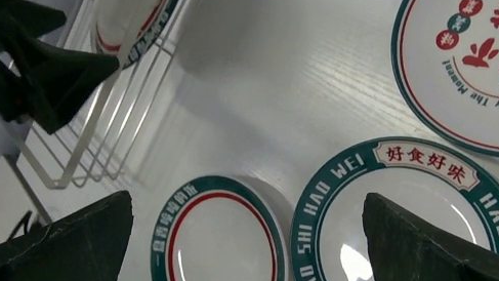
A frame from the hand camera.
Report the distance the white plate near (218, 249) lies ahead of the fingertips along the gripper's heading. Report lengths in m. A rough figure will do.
I'd say 0.13 m.

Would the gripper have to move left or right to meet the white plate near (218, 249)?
For the white plate near (218, 249), it's left.

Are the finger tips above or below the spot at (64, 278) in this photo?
In the photo, the finger tips are above the spot at (64, 278).

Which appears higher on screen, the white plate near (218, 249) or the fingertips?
In the image, the fingertips appear higher than the white plate near (218, 249).

